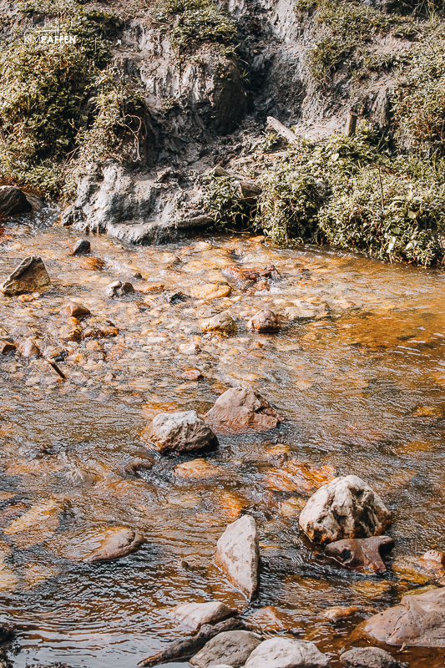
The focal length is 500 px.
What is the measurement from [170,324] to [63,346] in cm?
124

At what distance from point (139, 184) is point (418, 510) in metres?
7.86

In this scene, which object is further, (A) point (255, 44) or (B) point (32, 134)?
(A) point (255, 44)

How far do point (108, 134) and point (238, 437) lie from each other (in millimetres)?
7904

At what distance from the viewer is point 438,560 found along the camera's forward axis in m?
2.56

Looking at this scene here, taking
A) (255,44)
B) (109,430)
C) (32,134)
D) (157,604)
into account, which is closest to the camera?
(157,604)

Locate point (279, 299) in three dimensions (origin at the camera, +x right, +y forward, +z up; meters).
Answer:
(0.74, 6.58, 0.45)

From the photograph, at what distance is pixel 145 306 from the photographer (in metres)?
6.24

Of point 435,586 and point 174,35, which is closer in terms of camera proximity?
point 435,586

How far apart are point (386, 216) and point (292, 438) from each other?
5.29m

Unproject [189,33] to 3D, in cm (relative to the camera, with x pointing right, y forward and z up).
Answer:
(-71, 1093, 650)

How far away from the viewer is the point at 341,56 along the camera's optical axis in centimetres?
1107

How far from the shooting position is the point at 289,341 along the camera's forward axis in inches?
213

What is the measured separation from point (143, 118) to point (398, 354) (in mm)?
7560

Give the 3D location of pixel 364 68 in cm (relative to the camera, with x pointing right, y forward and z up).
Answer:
(302, 1073, 564)

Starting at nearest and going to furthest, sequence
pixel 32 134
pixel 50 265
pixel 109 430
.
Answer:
1. pixel 109 430
2. pixel 50 265
3. pixel 32 134

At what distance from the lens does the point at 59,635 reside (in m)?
2.07

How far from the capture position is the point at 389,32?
36.4ft

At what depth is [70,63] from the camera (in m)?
10.3

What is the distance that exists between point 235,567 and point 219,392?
6.81ft

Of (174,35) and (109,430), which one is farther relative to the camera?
(174,35)

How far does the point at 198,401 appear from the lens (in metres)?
4.23

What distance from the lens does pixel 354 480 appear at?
8.99 ft
